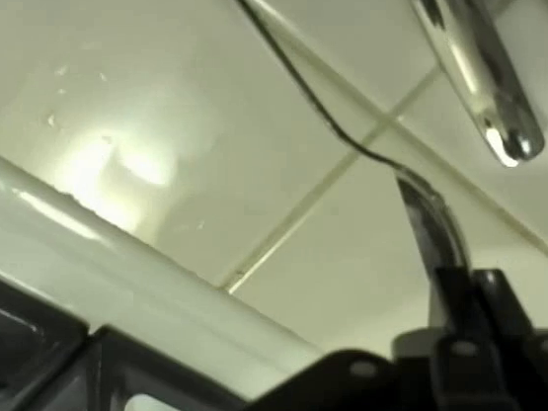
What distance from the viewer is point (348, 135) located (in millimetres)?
214

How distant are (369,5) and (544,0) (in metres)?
0.05

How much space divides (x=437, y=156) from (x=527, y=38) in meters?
0.04

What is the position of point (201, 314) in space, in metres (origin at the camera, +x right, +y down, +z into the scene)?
(-0.025, 0.039, 0.257)

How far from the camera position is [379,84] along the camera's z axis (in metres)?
0.20

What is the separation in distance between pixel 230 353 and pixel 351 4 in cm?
13.7

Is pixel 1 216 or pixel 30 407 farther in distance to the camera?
pixel 30 407

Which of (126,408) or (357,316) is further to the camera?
(126,408)

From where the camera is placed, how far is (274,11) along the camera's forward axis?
7.63 inches

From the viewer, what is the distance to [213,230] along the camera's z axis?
23.4cm

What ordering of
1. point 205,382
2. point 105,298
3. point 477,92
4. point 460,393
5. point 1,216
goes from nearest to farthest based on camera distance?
point 460,393 → point 477,92 → point 1,216 → point 105,298 → point 205,382

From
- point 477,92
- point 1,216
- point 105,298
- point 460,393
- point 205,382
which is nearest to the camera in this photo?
point 460,393

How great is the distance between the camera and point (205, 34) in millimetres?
198

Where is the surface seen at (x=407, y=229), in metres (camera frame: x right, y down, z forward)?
(0.044, 0.008, 0.233)

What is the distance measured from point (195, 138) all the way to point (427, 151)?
0.07m

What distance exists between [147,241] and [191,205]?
0.02 m

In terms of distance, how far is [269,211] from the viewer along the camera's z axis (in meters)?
0.23

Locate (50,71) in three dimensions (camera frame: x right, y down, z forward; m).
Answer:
(-0.060, -0.036, 0.204)

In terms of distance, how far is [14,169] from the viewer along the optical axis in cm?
22.3

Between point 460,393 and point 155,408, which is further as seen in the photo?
point 155,408

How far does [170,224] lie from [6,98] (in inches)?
2.33

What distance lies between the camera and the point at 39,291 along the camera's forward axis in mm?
254

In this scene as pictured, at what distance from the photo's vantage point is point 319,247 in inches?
9.35
